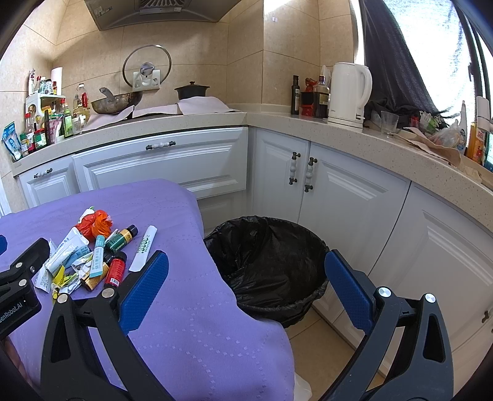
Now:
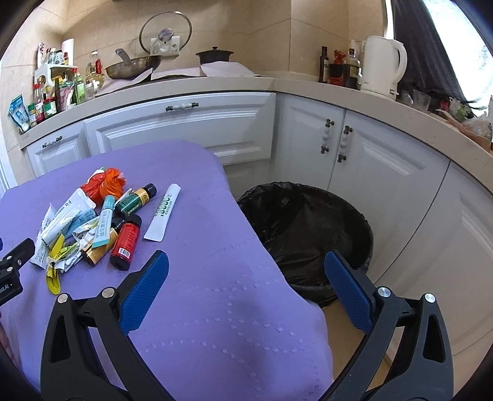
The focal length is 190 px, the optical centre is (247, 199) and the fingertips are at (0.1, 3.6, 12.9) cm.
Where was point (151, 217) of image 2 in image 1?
[134, 254]
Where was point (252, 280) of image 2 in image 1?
[208, 302]
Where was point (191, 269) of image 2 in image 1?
[165, 294]
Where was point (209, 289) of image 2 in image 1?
[178, 309]
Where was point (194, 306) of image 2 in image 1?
[167, 320]
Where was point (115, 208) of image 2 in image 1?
[105, 246]
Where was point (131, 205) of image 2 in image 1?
[118, 243]
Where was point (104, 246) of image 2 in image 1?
[99, 276]
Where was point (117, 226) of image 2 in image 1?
[108, 260]
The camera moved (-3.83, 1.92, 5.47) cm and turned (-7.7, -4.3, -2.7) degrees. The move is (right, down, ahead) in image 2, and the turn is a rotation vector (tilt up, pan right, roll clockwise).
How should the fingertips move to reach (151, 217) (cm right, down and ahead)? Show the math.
In image 1: (134, 254)
Lens distortion: too large to triangulate
Depth by eye ≈ 22.2 cm
Right of the camera ≈ -12.4 cm
Down from the camera ≈ 2.4 cm
Offset = (right, down, depth) − fingertips = (-12.4, 2.4, 22.2) − (0.1, 3.6, 12.9) = (-12.5, -1.2, 9.3) cm
Would closing now pinch that exact spot? no
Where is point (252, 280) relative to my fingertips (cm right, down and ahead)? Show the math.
In image 1: (208, 302)
Lens distortion: too large to triangulate
Depth by eye ≈ 15.7 cm
Right of the camera ≈ 0.5 cm
Down from the camera ≈ 7.2 cm
Offset = (right, down, depth) − fingertips = (0.5, 7.2, 15.7) − (0.1, 3.6, 12.9) = (0.4, 3.6, 2.8) cm
Would closing now pinch that exact spot? no
